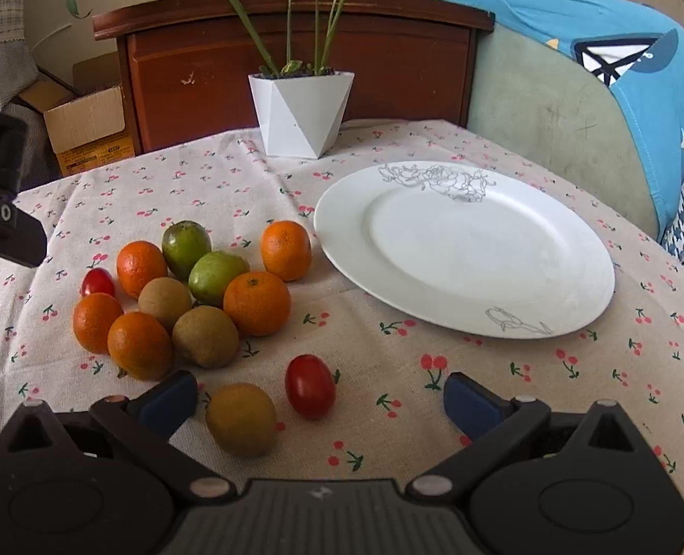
Next, the distance between the wooden cabinet @ x=299, y=52 and the loose kiwi @ x=241, y=419. Tell me briefly.
=> 38.5cm or so.
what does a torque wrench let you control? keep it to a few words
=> how tightly a bolt is turned
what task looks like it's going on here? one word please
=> sorting
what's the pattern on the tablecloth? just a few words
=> little red cherries with green stems
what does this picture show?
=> a gripper is over a table with a patterned cloth, where a bunch of small round fruits sits next to a big white plate and a potted plant.
